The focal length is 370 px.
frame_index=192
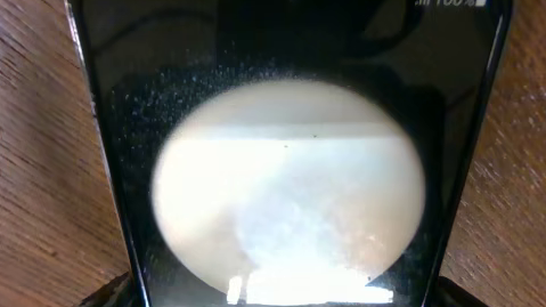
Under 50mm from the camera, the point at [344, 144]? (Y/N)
N
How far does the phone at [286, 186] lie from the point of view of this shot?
72mm
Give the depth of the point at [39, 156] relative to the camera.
85mm
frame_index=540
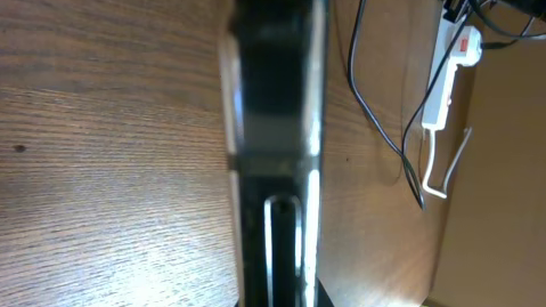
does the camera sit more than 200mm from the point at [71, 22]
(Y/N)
N
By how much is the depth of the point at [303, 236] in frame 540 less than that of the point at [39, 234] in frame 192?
38mm
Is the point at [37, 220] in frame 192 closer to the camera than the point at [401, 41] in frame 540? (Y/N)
Y
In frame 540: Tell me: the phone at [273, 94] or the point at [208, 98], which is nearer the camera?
The phone at [273, 94]
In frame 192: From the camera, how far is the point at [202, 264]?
81mm
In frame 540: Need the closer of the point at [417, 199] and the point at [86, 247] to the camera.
The point at [86, 247]
